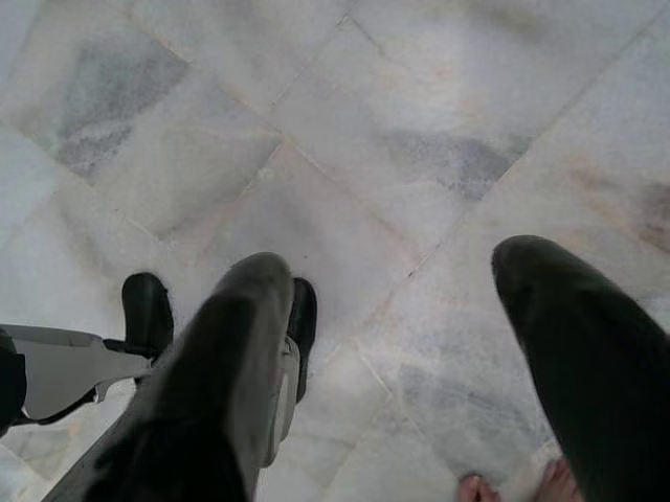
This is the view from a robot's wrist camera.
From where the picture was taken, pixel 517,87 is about 575 mm away.
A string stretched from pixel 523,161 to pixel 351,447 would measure 485 mm.
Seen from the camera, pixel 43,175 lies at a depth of 642 mm.
